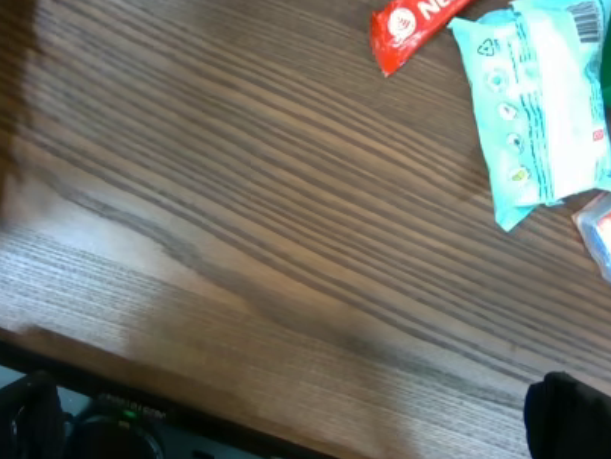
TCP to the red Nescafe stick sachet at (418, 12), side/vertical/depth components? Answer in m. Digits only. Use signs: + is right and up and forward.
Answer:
[0.064, 0.058, 0.216]
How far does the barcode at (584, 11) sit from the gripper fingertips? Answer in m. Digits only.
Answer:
0.249
